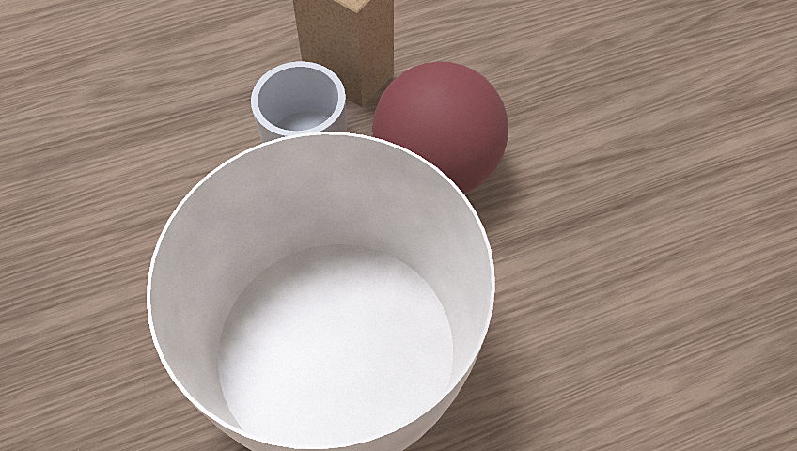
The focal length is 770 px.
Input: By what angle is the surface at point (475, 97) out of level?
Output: 24°
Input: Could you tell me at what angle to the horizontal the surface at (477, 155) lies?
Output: 63°
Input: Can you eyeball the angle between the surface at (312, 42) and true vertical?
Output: 0°
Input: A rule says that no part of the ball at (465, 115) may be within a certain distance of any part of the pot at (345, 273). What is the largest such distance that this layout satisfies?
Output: 19mm
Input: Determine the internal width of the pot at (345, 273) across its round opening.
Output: 125mm
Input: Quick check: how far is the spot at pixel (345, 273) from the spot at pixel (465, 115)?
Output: 96mm
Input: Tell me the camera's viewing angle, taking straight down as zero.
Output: 29°
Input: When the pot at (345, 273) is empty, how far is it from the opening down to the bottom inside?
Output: 82mm
